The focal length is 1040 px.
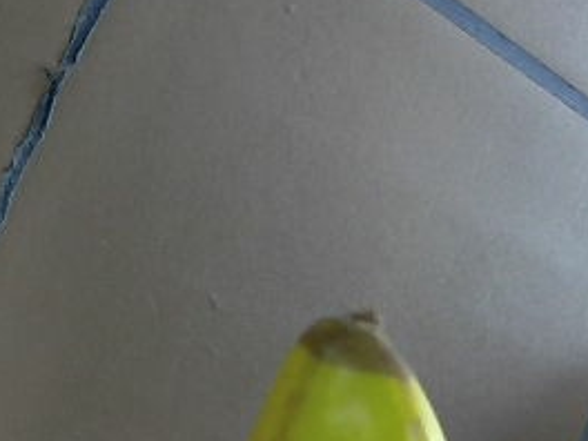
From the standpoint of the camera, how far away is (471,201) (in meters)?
0.512

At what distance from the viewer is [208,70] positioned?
40.1cm

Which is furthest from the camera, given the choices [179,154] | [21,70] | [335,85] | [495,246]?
[495,246]

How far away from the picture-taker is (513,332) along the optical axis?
556 millimetres

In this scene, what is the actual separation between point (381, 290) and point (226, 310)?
0.287 ft

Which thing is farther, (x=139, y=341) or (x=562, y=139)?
(x=562, y=139)

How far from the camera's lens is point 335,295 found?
47.1cm

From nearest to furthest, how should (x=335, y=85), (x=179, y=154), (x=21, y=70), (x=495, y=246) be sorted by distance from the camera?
(x=21, y=70), (x=179, y=154), (x=335, y=85), (x=495, y=246)

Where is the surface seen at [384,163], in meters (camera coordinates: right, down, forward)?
(0.040, -0.026, 0.471)

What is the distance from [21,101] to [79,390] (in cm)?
11.7

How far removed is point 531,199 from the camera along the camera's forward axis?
1.774 ft

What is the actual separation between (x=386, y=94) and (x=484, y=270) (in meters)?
0.118

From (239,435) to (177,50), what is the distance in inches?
6.75

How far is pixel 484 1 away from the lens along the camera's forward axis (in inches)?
19.16

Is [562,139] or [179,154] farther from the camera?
[562,139]

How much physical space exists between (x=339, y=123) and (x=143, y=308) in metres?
0.117

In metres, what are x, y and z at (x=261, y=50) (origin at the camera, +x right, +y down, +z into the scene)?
(-0.013, -0.069, 0.415)

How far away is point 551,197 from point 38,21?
301 millimetres

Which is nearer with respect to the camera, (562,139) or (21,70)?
(21,70)

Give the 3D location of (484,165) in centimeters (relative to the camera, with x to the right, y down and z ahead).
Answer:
(9.2, -2.7, 51.3)

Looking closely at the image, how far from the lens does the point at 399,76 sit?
0.465m

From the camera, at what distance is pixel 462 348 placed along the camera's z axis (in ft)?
1.751

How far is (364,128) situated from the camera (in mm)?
459
